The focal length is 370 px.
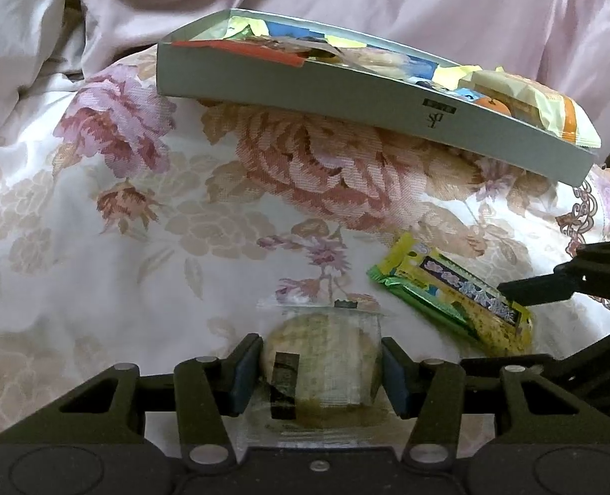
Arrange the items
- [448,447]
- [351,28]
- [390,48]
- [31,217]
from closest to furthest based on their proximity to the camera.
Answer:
[448,447], [31,217], [390,48], [351,28]

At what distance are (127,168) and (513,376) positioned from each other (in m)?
0.255

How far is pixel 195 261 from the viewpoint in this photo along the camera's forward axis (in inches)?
7.84

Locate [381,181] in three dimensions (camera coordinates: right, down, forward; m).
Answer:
(0.058, -0.050, 0.280)

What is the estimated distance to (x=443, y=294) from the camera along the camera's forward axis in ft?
0.665

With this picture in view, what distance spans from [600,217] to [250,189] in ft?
1.125

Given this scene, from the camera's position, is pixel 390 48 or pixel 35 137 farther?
pixel 390 48

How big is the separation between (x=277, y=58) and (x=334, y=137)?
0.086m

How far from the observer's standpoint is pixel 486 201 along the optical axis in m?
0.301

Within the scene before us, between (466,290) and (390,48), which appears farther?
(390,48)

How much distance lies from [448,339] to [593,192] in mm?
263

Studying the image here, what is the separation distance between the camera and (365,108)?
0.732 ft

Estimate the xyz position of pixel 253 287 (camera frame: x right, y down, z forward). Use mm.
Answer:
(-27, 21, 194)

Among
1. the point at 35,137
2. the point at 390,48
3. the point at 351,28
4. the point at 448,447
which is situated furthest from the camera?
the point at 351,28

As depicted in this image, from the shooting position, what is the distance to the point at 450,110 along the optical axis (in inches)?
8.69

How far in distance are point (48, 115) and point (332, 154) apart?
24.8cm

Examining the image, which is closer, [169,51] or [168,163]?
[169,51]

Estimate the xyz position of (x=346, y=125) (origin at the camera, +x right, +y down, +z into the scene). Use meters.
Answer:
(0.030, -0.090, 0.265)

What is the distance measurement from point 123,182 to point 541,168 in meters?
0.310

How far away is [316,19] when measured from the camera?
487 millimetres

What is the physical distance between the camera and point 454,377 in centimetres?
8.6

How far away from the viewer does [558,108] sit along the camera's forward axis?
0.243m

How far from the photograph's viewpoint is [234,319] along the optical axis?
0.570ft
